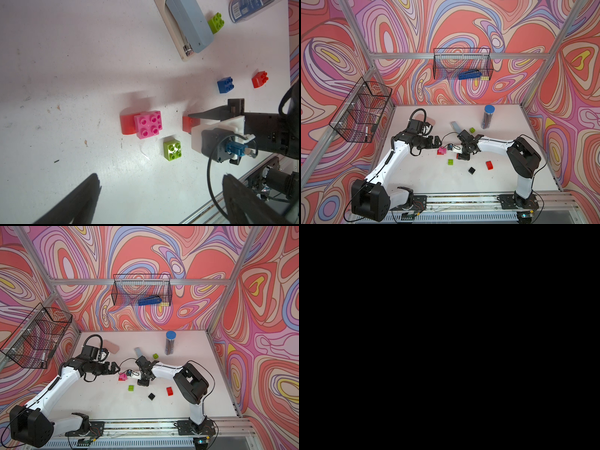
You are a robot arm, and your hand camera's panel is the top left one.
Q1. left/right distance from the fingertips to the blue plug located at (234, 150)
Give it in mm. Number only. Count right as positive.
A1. +92

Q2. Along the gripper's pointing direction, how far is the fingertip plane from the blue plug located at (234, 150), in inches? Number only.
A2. 2.1

